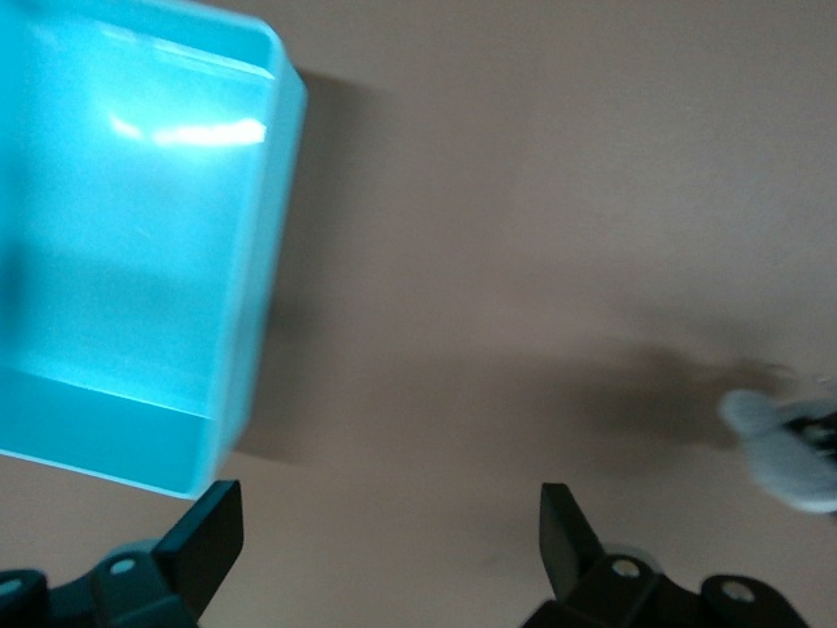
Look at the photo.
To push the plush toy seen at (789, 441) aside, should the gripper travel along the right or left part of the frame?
right

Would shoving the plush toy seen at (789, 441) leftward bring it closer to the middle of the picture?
yes

